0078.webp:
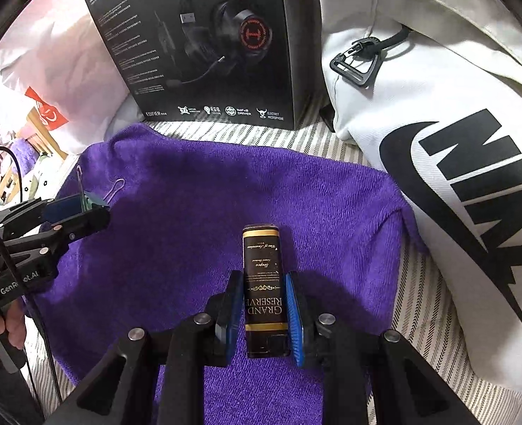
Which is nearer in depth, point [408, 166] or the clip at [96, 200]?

Looks like point [408, 166].

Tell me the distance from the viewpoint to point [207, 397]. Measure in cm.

Looks like 9.5 cm.

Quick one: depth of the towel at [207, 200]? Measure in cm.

Roughly 16.4 cm from the viewpoint.

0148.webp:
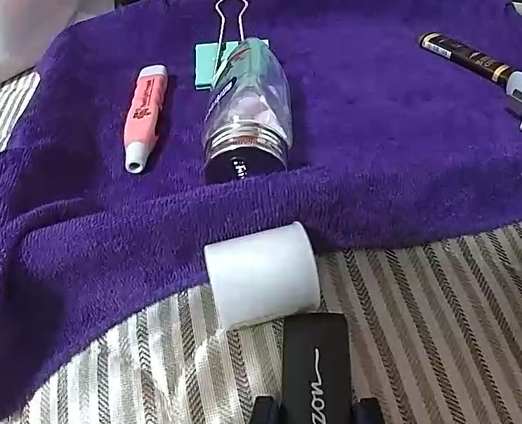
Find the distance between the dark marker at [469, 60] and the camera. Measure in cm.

It's roughly 25.5 cm from the lens.

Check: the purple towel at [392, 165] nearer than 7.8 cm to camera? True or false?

False.

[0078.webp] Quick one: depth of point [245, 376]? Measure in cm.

Point [245, 376] sits about 10.1 cm away.

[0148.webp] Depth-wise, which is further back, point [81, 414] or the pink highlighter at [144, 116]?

the pink highlighter at [144, 116]

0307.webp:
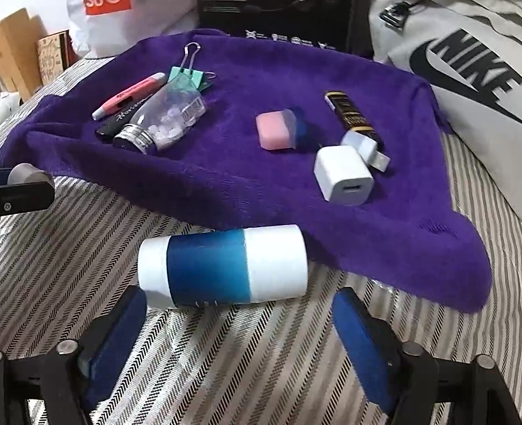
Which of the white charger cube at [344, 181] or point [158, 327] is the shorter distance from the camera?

That's point [158, 327].

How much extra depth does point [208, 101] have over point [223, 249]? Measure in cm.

By about 12.3 cm.

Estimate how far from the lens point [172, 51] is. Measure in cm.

28.6 cm from the camera.

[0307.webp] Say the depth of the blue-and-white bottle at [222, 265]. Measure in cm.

About 11.7 cm.

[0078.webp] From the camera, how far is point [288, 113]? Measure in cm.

It's about 18.5 cm away.

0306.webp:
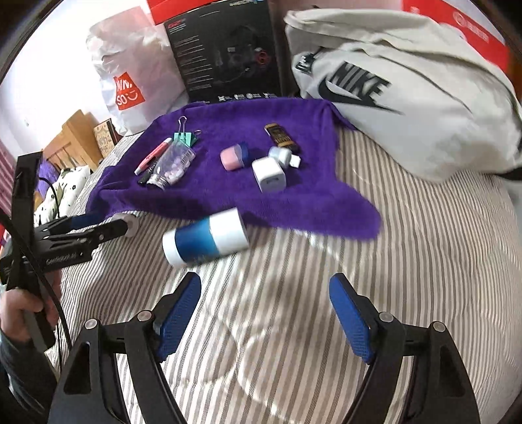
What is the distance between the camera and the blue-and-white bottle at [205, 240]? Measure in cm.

About 16.5 cm.

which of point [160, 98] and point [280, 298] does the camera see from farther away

Point [160, 98] is further away.

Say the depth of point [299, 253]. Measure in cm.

Close to 17.5 cm.

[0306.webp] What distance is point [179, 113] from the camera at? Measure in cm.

It's 33.4 cm away.

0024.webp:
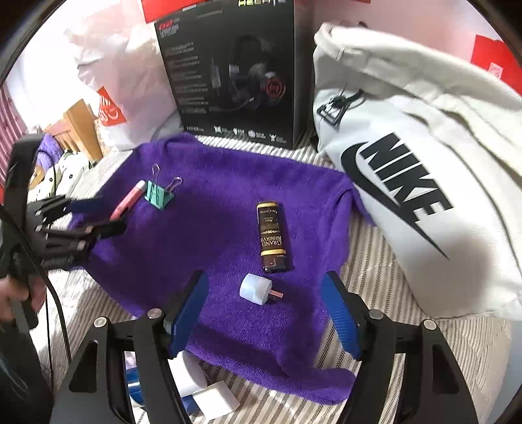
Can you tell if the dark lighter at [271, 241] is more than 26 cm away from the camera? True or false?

False.

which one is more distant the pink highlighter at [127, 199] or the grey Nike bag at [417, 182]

The pink highlighter, I'd say.

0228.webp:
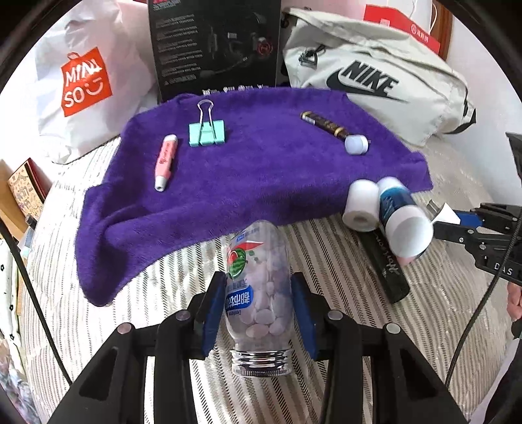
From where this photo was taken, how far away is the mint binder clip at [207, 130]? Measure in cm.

It's 20.9 cm away.

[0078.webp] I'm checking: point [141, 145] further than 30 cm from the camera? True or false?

False.

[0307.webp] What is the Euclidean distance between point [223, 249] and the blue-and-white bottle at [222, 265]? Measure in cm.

Approximately 0.7 cm.

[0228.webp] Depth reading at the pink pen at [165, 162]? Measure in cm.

About 18.3 cm.

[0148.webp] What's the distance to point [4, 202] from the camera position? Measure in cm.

Point [4, 202] sits about 13.6 cm away.

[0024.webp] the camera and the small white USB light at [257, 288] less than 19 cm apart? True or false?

True.

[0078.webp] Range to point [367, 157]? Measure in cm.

13.2 cm from the camera.

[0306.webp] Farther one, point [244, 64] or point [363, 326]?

That's point [244, 64].

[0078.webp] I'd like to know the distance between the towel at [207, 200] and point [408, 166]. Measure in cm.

13.9 cm

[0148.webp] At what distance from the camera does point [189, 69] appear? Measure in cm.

I'd estimate 25.8 cm.

